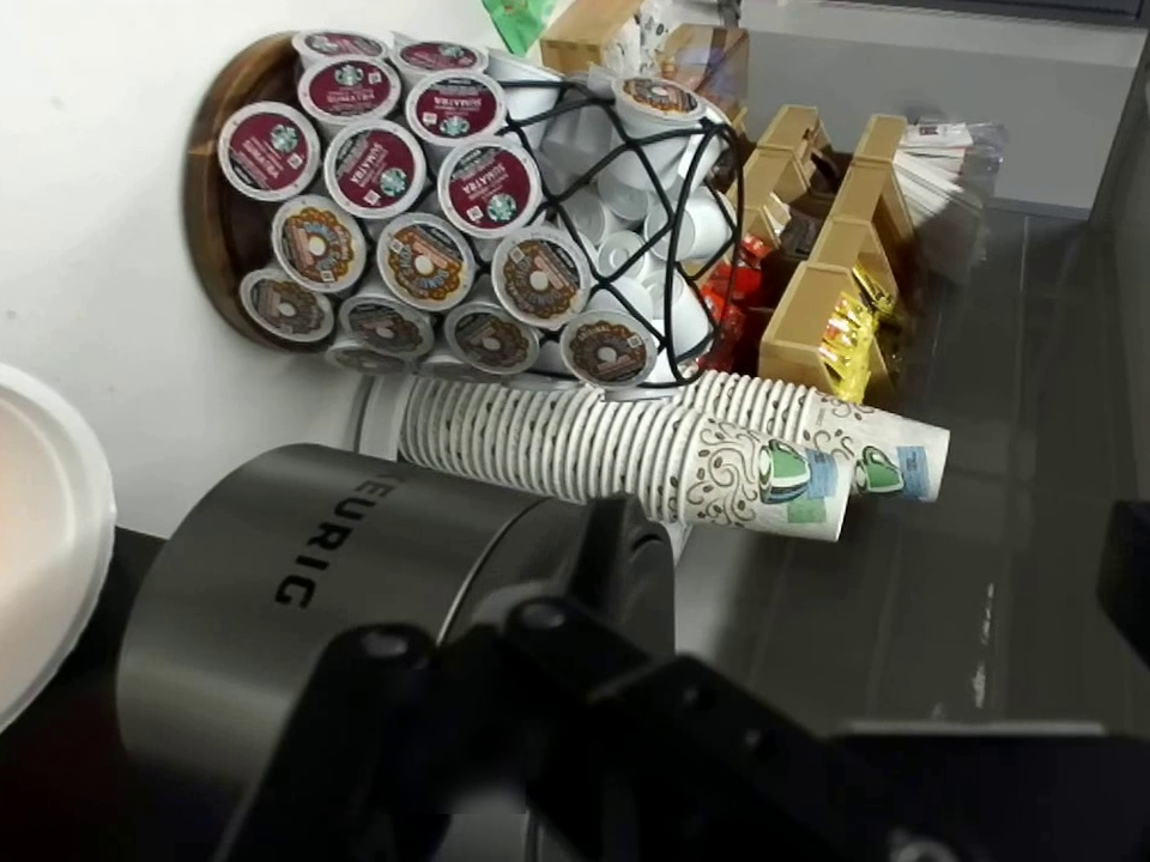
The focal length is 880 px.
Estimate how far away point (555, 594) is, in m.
0.12
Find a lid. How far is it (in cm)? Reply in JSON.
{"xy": [268, 141], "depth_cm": 44.9}
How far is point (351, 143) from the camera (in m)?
0.44
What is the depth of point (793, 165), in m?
1.15
